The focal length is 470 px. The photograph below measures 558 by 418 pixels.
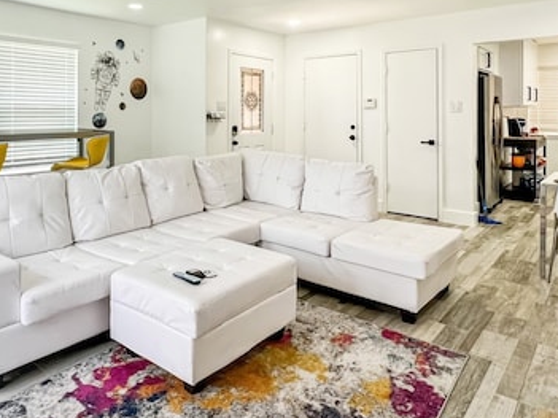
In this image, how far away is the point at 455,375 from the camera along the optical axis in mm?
2454

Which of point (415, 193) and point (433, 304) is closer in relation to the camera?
point (433, 304)

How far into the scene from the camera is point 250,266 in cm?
253

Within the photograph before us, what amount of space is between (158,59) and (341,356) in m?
4.94

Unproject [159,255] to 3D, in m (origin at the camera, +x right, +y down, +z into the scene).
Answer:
(-0.71, 0.27, 2.72)

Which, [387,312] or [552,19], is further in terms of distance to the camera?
[552,19]

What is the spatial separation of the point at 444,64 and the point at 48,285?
519 centimetres

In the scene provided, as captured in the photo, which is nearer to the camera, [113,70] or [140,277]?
[140,277]

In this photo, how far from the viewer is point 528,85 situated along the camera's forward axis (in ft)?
25.6

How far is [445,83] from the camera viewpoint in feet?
19.2

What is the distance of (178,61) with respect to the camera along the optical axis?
5.95 metres

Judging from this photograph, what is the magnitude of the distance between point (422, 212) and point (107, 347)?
4.60 m

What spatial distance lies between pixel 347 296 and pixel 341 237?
1.46 feet

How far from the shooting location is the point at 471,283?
3838 mm

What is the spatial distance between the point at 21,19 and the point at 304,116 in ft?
12.7

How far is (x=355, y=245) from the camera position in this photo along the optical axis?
10.6ft

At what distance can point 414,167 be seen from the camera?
244 inches

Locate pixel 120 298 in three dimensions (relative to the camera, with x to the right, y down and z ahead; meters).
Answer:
(-0.82, 0.46, 2.34)

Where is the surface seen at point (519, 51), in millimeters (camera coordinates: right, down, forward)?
(3500, -2325, 7453)

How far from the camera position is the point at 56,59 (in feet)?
17.0

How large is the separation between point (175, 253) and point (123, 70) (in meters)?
3.99

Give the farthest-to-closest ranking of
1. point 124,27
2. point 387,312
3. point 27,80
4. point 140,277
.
point 124,27 → point 27,80 → point 387,312 → point 140,277

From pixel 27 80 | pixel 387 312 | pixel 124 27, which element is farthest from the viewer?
pixel 124 27
